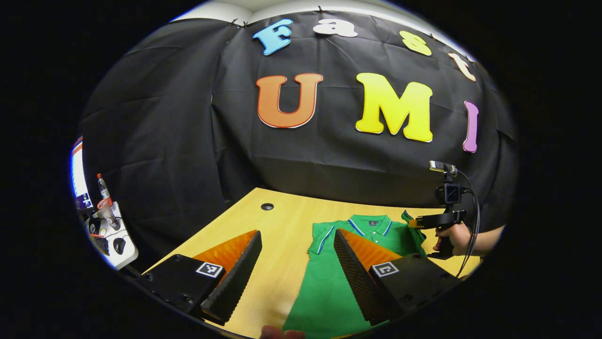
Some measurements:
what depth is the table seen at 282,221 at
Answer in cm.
48.0 centimeters
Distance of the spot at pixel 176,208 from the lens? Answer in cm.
48.6 centimeters
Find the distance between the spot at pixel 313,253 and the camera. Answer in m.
0.343 meters
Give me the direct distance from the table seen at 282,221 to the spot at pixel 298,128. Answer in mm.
401 millimeters
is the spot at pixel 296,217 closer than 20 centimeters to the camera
no
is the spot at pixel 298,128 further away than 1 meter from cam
no
